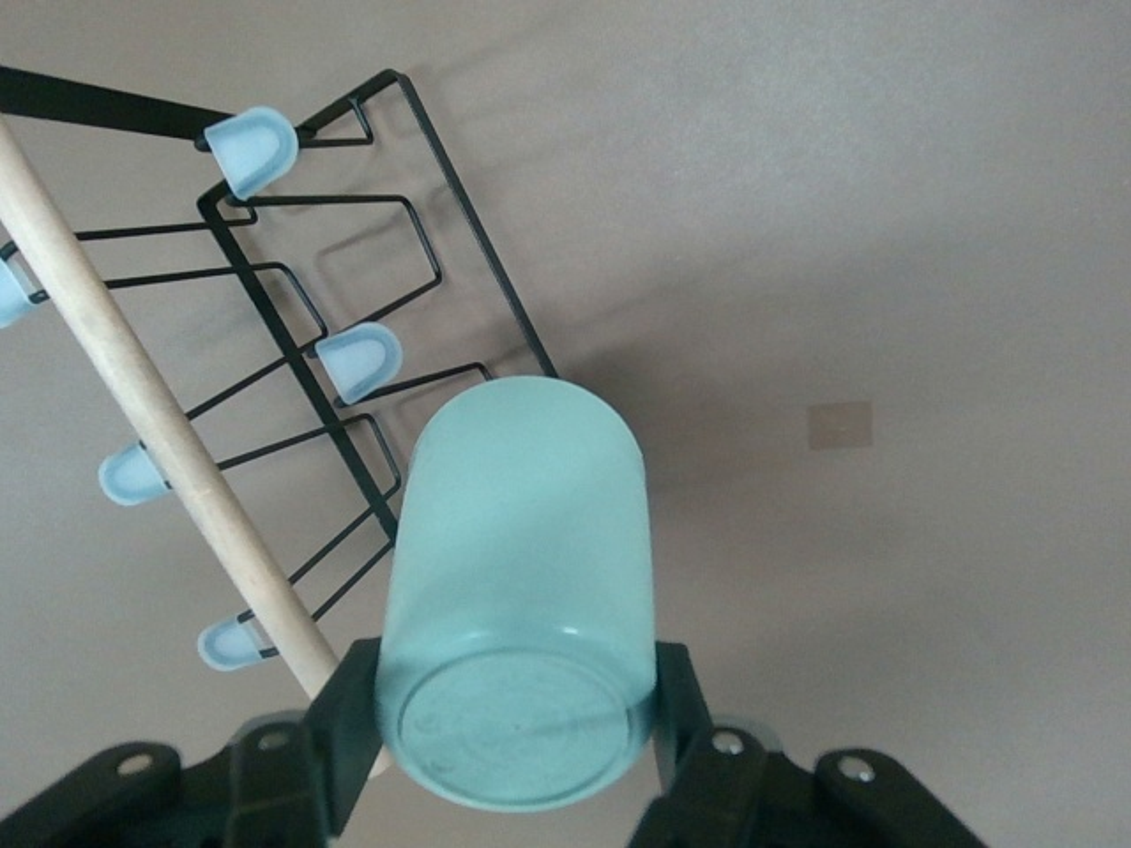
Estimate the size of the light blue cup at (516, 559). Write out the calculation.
Actual size: about 10.6 cm
Edges: (516, 378), (516, 810)
Size in the image = 810 - 378 = 432 px
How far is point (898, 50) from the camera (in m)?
0.28
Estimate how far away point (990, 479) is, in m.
0.33
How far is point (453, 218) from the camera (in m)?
0.34
